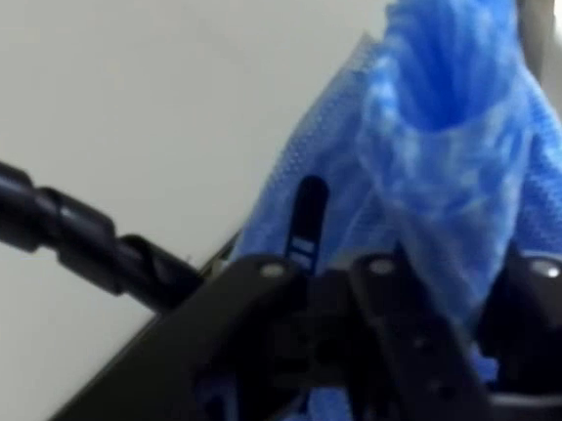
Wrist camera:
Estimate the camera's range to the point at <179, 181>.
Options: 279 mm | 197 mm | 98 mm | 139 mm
279 mm
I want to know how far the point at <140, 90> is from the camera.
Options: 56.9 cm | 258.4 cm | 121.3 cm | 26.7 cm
26.7 cm
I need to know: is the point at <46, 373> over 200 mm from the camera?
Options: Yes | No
Yes
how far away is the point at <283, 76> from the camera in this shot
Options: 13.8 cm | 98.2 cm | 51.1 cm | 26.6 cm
26.6 cm
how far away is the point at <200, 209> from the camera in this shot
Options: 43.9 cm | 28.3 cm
28.3 cm
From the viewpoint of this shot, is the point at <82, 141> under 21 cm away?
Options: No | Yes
No
